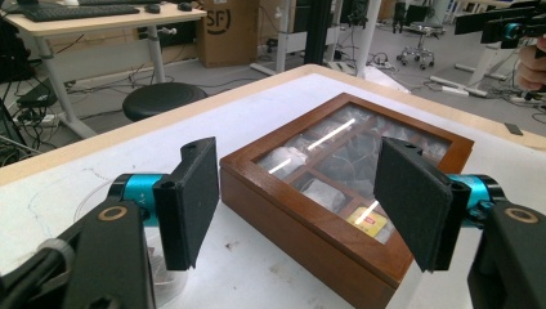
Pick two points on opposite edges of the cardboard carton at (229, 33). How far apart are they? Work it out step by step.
Actual span ≈ 57.2 cm
Opposite edges: (197, 33), (256, 33)
Apparent span = 256 - 197 = 59 px
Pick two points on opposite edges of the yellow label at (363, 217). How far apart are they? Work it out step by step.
Actual span ≈ 2.6 cm
Opposite edges: (354, 212), (380, 228)
Apparent span = √((380 - 354)² + (228 - 212)²) = 31 px
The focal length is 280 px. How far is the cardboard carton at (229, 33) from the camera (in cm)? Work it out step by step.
Depth = focal length · actual span / apparent span = 280 · 57.2 / 59 = 271.5 cm
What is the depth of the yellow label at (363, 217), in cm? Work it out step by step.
Depth = focal length · actual span / apparent span = 280 · 2.6 / 31 = 23.5 cm
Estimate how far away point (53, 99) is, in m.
1.897
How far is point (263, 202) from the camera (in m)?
0.267
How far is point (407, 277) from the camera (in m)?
0.263
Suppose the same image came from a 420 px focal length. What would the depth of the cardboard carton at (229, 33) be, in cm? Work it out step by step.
Depth = focal length · actual span / apparent span = 420 · 57.2 / 59 = 407.2 cm
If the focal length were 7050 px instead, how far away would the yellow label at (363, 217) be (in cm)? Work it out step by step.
Depth = focal length · actual span / apparent span = 7050 · 2.6 / 31 = 591.3 cm
